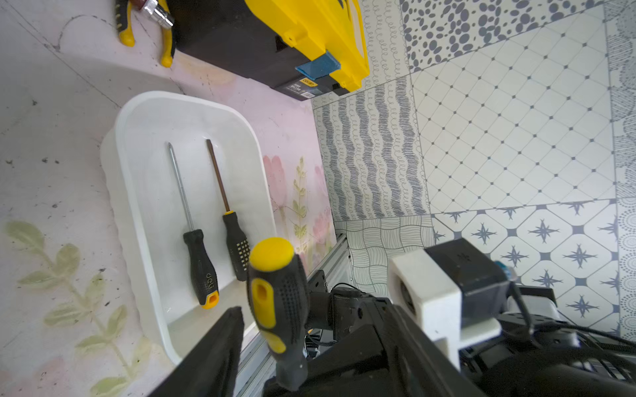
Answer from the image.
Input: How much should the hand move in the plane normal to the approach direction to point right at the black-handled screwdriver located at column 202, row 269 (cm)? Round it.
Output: The gripper should go 13 cm to the left and 10 cm down.
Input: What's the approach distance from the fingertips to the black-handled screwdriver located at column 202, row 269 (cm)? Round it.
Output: Close to 13 cm.
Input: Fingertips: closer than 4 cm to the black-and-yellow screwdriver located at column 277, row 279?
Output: yep
